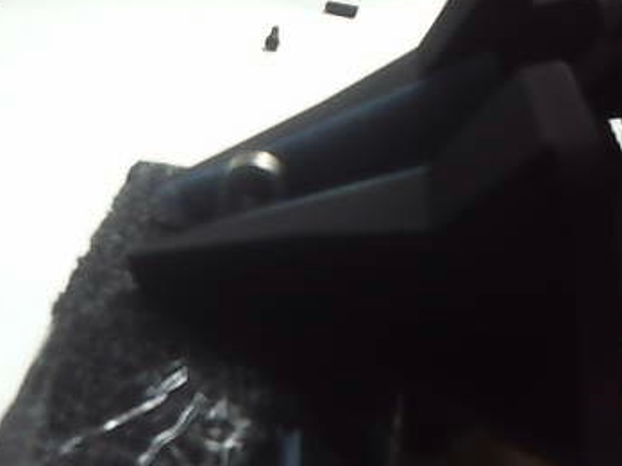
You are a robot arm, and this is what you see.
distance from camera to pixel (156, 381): 12.5 cm.
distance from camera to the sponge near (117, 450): 11.7 cm.
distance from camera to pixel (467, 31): 13.5 cm.
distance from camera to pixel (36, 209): 21.4 cm.
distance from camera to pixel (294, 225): 11.4 cm.
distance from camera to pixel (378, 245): 10.8 cm.
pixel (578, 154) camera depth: 8.2 cm.
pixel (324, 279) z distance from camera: 11.5 cm.
